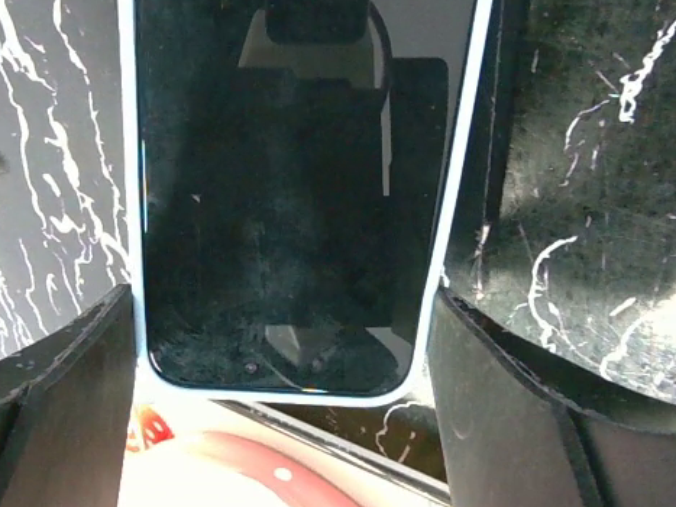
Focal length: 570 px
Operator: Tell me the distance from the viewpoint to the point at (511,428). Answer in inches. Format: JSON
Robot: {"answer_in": 3.6}
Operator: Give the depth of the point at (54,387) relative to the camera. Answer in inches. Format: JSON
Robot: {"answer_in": 3.3}
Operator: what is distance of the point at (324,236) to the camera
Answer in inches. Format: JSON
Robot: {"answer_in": 5.2}
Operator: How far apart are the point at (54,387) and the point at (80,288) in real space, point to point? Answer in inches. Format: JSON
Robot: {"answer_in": 8.2}
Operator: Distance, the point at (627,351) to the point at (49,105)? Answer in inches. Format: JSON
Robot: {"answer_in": 8.6}
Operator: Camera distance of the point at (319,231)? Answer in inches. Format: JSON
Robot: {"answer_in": 5.2}
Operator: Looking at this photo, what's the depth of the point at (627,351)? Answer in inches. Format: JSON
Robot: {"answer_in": 5.9}
